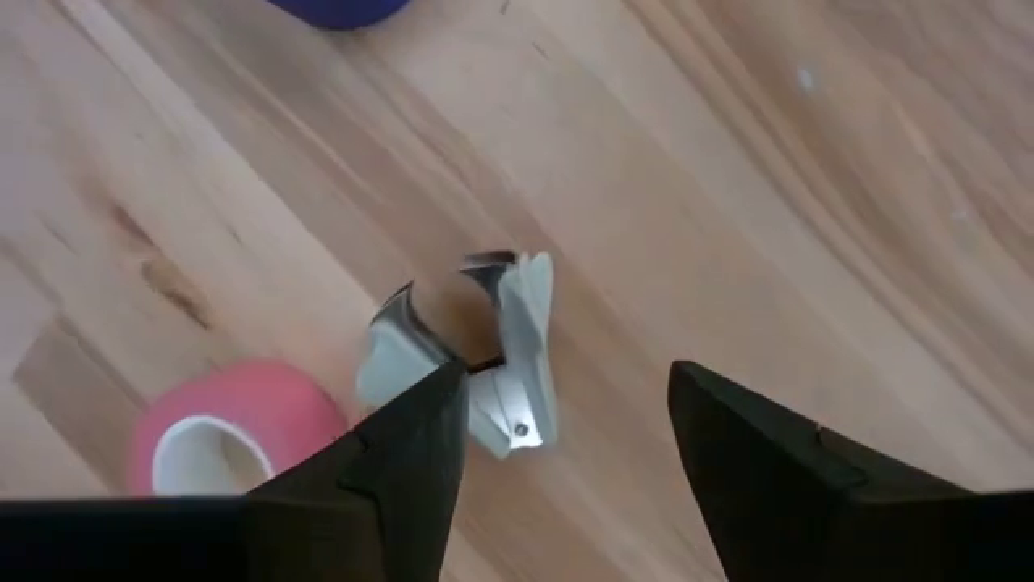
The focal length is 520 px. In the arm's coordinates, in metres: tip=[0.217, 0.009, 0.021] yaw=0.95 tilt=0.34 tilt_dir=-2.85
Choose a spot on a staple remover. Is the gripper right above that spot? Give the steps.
Staple remover: at (527, 353)
Spot straight below the gripper: (600, 340)
Error right in the picture ~ -0.016 m
Error up in the picture ~ 0.000 m
Picture right, in the arm's axes = (cos(yaw), sin(yaw)) = (cos(0.95), sin(0.95)) = (0.582, 0.813)
Picture up, in the arm's axes = (-sin(yaw), cos(yaw)) = (-0.813, 0.582)
Move = error right * picture right + error up * picture up = -0.016 * (0.582, 0.813) + 0.000 * (-0.813, 0.582) = (-0.009, -0.013) m
Target = tip + move = (0.217, 0.009) + (-0.009, -0.013) = (0.208, -0.004) m
Length of the move = sqrt((-0.009)**2 + (-0.013)**2) = 0.016 m
Lined up (within 0.02 m)? 0.016 < 0.02, so yes
